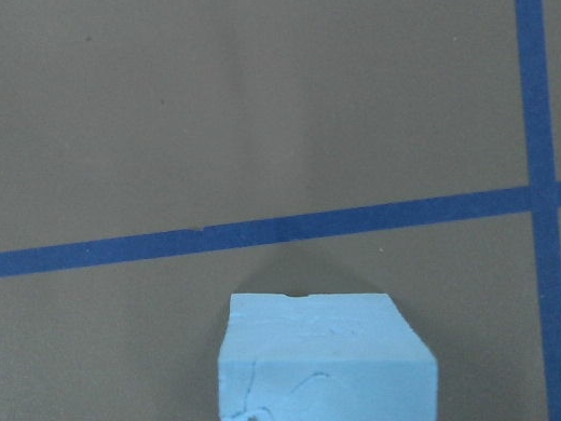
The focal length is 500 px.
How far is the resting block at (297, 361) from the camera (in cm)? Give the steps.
Actual size: about 6.0 cm
Opposite edges: (218, 361), (435, 361)
Size in pixels = 435 - 218 = 217 px
Distance from the camera = focal length * actual size / size in pixels = 500 * 6.0 / 217 = 13.8 cm
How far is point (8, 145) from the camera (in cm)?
19.5
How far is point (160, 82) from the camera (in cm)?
19.1
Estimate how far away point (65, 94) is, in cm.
19.2
